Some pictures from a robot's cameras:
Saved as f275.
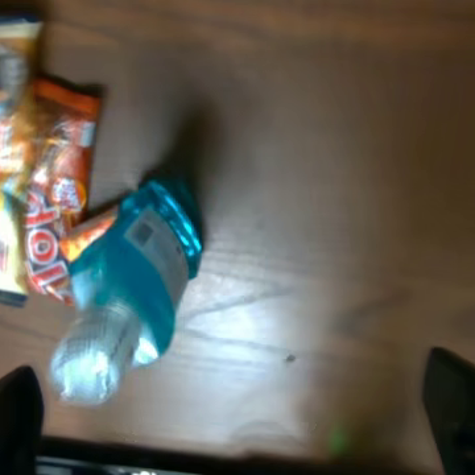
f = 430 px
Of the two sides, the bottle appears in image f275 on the left.
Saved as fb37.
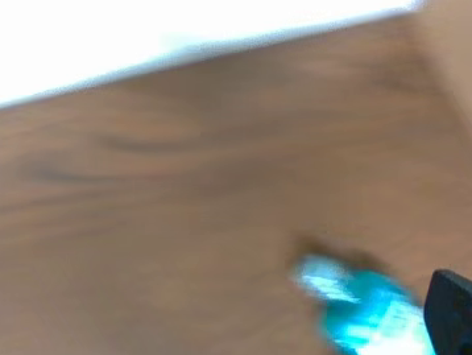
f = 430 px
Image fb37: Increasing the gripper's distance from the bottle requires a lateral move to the left.
